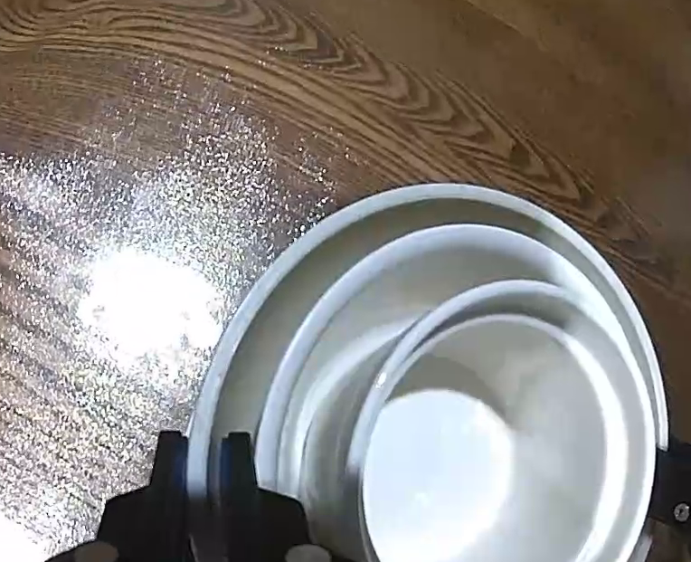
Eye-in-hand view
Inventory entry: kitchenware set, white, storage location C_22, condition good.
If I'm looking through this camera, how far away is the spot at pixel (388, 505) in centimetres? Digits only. 14.3
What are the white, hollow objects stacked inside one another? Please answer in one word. Bowls
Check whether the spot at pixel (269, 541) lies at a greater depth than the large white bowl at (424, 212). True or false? false
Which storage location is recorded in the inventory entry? The recorded storage location is C_22.
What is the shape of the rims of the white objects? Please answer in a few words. Round, like circles.
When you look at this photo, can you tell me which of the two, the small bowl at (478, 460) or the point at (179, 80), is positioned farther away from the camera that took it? point at (179, 80)
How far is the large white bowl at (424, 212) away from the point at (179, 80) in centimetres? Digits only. 12.6
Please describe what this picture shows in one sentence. White bowls of different sizes are nested inside one another on a shiny wood-grained surface, with black gripper fingers at the rim of the outermost bowl.
